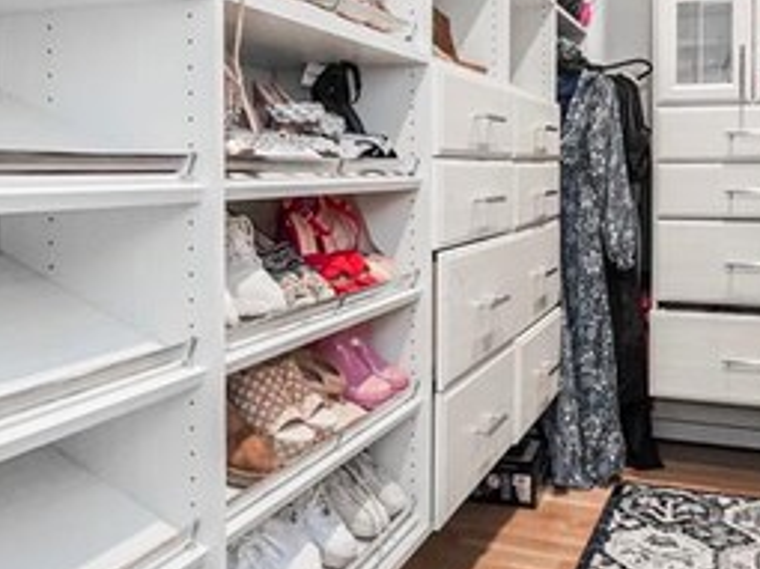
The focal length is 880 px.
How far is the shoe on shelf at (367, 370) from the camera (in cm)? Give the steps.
Edges: (330, 336), (383, 404)
Actual span ~ 16.4 cm
Span in the image = sqrt((383 - 330)**2 + (404 - 336)**2) = 86 px
Depth = focal length * actual span / span in the image = 880 * 16.4 / 86 = 167.8 cm
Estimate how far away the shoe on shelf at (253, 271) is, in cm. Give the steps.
Edges: (228, 217), (275, 314)
Actual span ~ 15.7 cm
Span in the image = sqrt((275 - 228)**2 + (314 - 217)**2) = 108 px
Depth = focal length * actual span / span in the image = 880 * 15.7 / 108 = 127.9 cm
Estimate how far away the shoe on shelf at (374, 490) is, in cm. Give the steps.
Edges: (351, 459), (404, 515)
Actual span ~ 14.9 cm
Span in the image = sqrt((404 - 351)**2 + (515 - 459)**2) = 77 px
Depth = focal length * actual span / span in the image = 880 * 14.9 / 77 = 170.3 cm
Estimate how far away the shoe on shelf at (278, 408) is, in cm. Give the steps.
Edges: (273, 360), (273, 469)
Actual span ~ 17.1 cm
Span in the image = 469 - 360 = 109 px
Depth = focal length * actual span / span in the image = 880 * 17.1 / 109 = 138.1 cm
